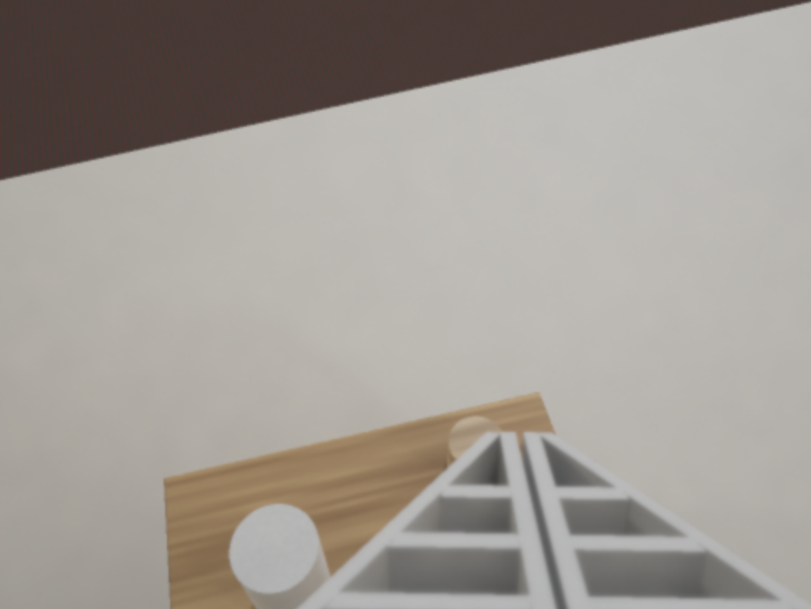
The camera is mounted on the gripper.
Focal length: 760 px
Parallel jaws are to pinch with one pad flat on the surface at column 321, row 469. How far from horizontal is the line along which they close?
90°

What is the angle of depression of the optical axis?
54°

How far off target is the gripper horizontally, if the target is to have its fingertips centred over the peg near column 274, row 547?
40 mm

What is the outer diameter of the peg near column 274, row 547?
17 mm

